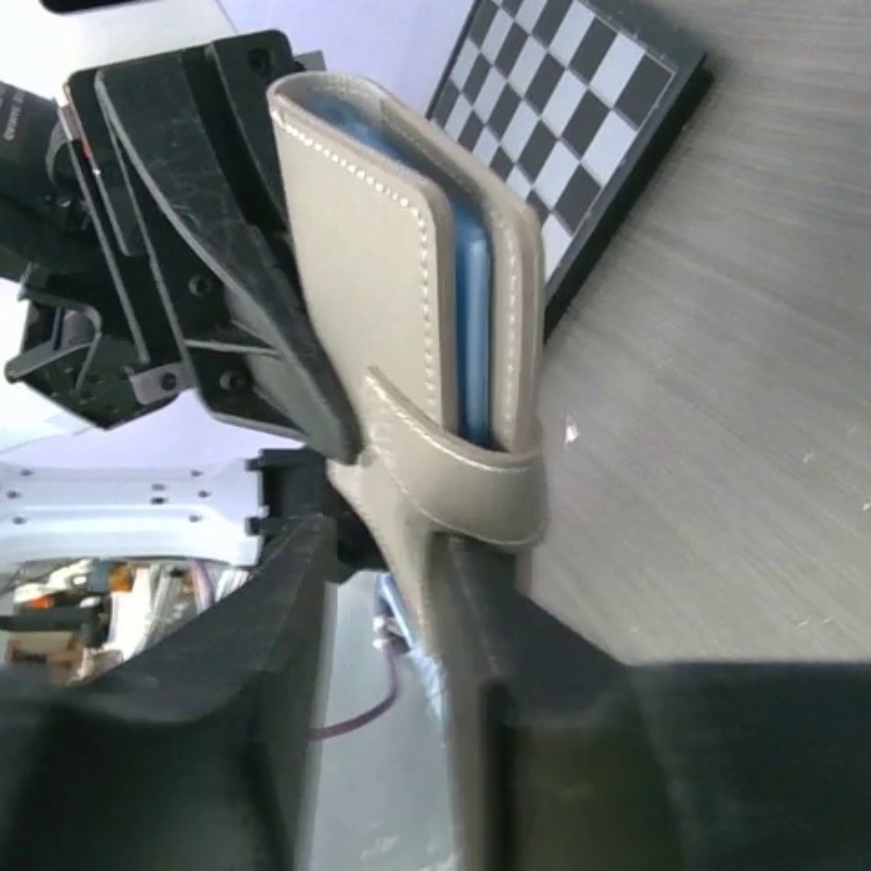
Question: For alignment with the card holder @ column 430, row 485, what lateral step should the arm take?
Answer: 8 mm to the right.

